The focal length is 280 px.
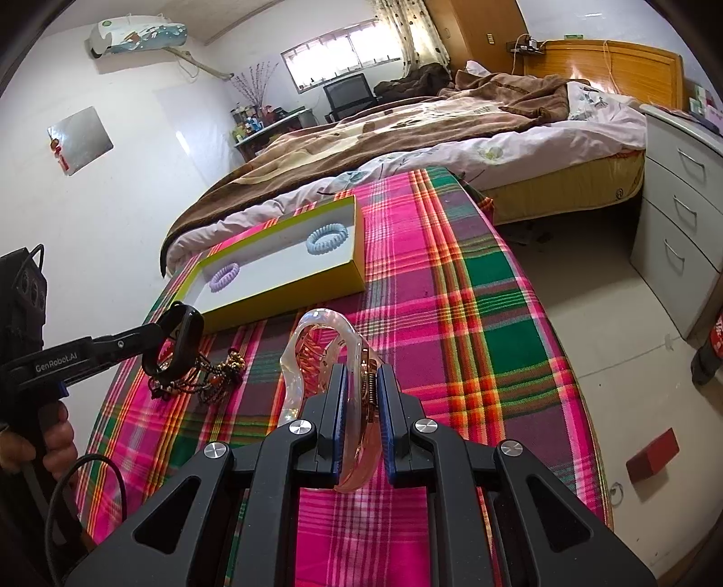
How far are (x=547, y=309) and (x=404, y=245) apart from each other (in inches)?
26.84

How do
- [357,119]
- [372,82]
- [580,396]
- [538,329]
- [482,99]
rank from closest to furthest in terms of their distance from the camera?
[580,396], [538,329], [482,99], [357,119], [372,82]

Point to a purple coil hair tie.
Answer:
(224, 272)

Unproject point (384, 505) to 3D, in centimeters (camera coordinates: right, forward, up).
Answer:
(1.4, 12.0, -10.9)

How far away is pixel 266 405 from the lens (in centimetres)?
19.7

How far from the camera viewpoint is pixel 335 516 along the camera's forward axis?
0.123m

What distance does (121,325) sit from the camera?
1083mm

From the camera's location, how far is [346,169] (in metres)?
0.735

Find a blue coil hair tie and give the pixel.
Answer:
[326, 239]

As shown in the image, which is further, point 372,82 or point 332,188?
point 372,82

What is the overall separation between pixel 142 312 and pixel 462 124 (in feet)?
5.883

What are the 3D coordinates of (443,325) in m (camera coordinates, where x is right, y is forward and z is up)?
(0.060, 0.193, -0.016)

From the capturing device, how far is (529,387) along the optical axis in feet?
0.446

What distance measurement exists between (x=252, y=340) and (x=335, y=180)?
56.9 centimetres

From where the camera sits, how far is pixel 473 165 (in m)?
0.581

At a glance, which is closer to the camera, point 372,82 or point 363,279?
point 363,279

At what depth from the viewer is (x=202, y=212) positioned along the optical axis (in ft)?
2.867

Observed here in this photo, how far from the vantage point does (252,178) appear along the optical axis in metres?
0.972

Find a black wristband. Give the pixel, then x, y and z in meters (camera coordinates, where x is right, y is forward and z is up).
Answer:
(180, 345), at (-0.122, 0.160, -0.029)

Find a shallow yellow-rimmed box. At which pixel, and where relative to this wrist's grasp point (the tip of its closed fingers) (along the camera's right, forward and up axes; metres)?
(316, 280), offset (-0.038, 0.109, 0.056)

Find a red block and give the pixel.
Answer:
(653, 458)

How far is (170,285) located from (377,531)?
0.584m
